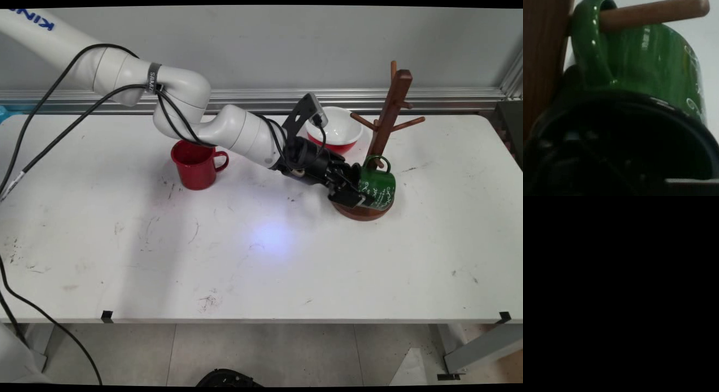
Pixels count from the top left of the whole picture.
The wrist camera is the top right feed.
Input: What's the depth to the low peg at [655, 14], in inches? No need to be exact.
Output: approx. 7 in
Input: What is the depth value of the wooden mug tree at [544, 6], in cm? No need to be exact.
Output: approx. 17 cm
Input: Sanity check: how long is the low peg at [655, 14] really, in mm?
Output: approx. 48 mm
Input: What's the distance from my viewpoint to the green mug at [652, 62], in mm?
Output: approx. 190 mm
